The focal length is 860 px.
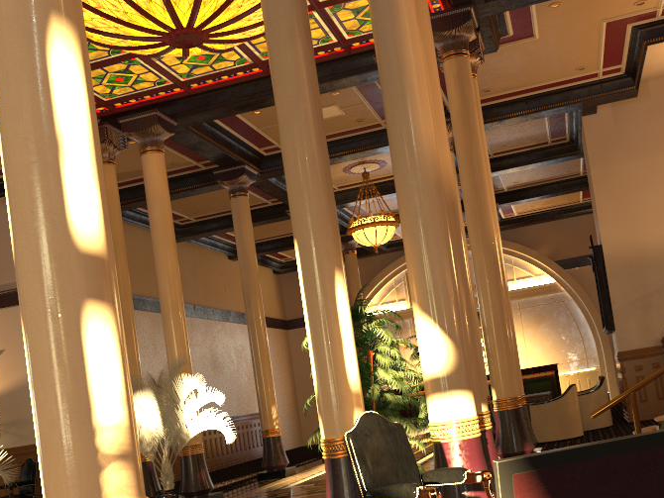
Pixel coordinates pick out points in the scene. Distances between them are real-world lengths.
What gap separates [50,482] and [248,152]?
1393 centimetres

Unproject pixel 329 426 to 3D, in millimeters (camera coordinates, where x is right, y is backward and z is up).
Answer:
(1, -6229, -1301)

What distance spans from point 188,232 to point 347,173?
15.5 feet

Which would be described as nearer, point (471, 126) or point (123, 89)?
point (471, 126)

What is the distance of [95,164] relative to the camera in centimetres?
327

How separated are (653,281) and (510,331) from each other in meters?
5.67

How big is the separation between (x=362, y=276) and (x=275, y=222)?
312 inches

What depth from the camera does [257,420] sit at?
25234 mm

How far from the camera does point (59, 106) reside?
322 cm

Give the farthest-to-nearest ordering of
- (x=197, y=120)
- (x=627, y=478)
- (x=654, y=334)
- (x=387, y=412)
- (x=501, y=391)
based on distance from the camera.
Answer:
(x=654, y=334) > (x=197, y=120) > (x=501, y=391) > (x=387, y=412) > (x=627, y=478)

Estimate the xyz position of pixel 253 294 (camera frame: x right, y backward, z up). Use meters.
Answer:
(-1.45, -16.24, -0.87)

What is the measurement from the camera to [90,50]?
11731 millimetres

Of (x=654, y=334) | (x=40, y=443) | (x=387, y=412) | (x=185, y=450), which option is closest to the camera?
(x=40, y=443)

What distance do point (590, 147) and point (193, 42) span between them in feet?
29.3

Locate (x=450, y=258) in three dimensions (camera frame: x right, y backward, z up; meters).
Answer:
(0.86, -6.25, -0.08)

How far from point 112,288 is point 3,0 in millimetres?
1089

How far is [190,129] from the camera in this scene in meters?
14.4

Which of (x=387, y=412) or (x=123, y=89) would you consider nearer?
(x=387, y=412)

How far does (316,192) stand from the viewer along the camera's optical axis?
652 centimetres

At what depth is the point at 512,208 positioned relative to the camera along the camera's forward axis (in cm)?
2582

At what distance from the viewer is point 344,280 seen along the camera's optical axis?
6.49 metres

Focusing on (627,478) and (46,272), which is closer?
(627,478)

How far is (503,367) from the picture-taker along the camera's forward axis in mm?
10591
